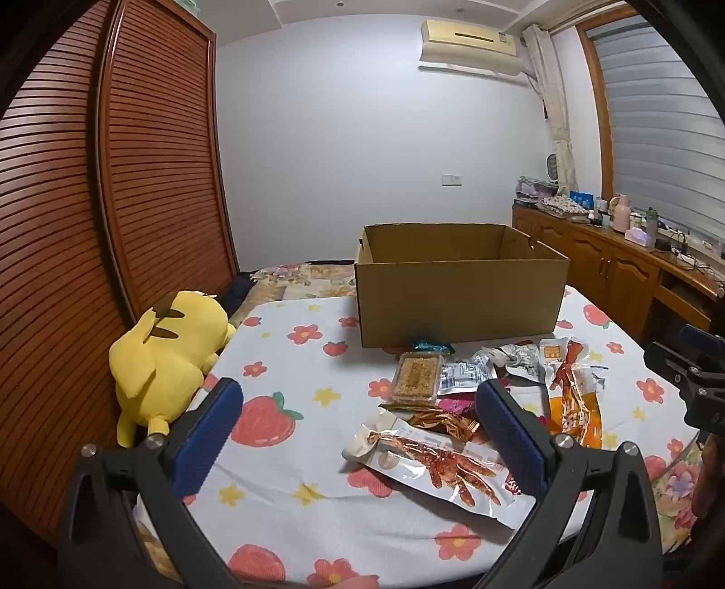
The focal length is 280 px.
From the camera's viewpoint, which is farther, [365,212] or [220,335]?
[365,212]

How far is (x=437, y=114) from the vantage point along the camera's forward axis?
1.769m

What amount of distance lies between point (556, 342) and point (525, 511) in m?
0.212

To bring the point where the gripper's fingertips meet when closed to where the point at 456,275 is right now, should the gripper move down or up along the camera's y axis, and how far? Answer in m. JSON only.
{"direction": "up", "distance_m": 0.065}

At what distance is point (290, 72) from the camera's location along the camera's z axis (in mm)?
1581

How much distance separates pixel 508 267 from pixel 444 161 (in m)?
1.997

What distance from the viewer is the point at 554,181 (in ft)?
5.991

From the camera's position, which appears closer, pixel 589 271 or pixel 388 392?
pixel 388 392

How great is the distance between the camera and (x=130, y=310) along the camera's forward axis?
557mm

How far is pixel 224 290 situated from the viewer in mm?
1100

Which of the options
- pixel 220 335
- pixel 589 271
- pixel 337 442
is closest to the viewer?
pixel 337 442

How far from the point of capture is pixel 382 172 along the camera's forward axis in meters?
1.984

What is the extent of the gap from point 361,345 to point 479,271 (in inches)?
7.39

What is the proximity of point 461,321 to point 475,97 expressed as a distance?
2293mm

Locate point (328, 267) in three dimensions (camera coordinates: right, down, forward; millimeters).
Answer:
(-169, -175, 1467)

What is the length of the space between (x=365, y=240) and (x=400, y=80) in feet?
6.524

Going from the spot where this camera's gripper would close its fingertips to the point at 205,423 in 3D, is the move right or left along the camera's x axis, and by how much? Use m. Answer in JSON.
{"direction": "left", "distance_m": 0.050}

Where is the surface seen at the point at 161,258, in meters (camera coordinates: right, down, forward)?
(-0.623, -0.132, 0.706)

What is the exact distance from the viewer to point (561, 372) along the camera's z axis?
0.807ft

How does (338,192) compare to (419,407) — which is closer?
(419,407)

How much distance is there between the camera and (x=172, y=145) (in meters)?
0.702

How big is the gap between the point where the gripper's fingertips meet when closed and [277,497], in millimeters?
159

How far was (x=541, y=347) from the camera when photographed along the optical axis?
0.288 metres

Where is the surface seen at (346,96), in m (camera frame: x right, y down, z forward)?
(-0.104, -1.551, 1.703)

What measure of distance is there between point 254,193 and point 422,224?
75.46 inches

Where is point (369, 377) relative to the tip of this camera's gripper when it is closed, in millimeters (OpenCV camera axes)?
(12, 57, 195)

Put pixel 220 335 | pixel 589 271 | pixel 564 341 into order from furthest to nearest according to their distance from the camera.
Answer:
pixel 589 271
pixel 220 335
pixel 564 341
